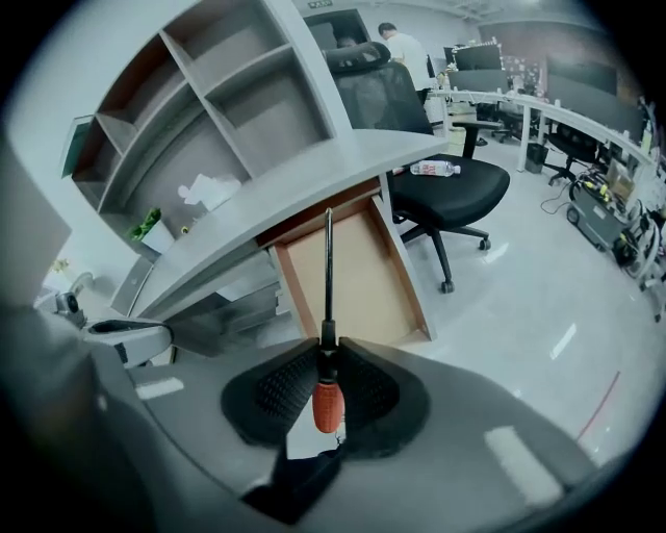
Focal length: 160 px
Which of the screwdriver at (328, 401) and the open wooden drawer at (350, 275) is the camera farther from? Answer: The open wooden drawer
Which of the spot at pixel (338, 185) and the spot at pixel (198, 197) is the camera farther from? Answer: The spot at pixel (198, 197)
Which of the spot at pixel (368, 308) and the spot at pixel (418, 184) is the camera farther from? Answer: The spot at pixel (418, 184)
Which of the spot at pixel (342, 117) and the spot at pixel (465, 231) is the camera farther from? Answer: The spot at pixel (465, 231)
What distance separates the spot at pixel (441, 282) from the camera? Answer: 27.5 inches
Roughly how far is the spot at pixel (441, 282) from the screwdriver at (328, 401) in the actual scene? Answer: 32.2 inches
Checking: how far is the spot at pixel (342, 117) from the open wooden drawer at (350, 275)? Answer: 20.5 inches
